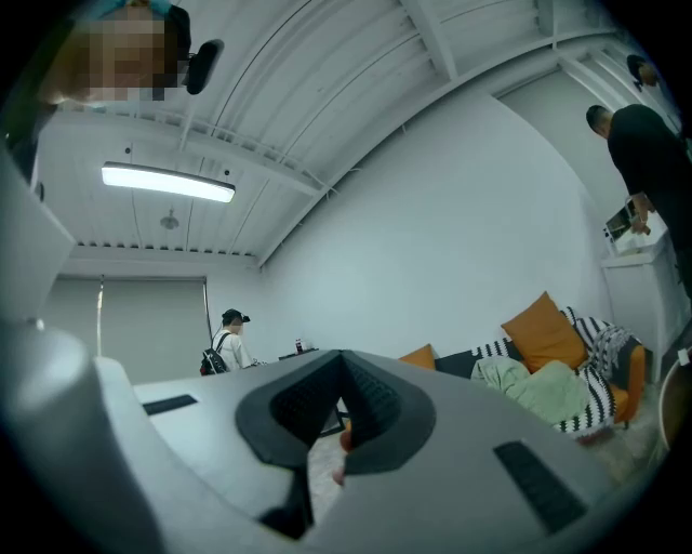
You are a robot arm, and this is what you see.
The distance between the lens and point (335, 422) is 1.595 m.
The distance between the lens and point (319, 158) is 1.601 m.
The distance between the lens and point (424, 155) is 1.236 m.
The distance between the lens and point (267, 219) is 2.197 m.
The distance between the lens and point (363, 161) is 1.668 m.
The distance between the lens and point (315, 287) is 2.096 m.
